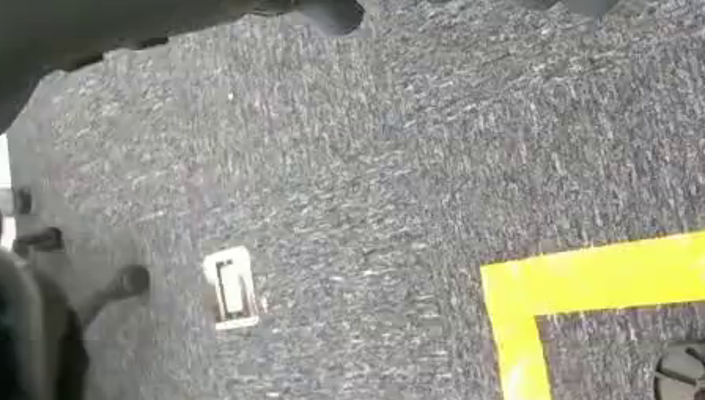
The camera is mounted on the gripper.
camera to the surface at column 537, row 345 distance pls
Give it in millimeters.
694

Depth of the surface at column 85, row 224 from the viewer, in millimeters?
1350

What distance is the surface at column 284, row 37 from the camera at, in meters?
0.940

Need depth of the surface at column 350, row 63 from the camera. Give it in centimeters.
85.7

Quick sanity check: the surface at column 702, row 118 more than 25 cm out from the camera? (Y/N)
Y

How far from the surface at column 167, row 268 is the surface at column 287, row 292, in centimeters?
29.2

